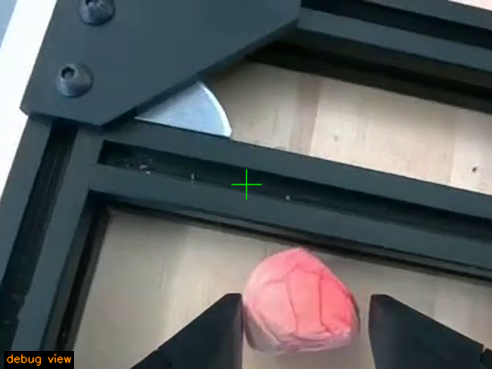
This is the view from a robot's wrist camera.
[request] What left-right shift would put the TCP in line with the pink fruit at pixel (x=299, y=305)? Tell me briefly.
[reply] My estimate is 0.2 inches to the left.
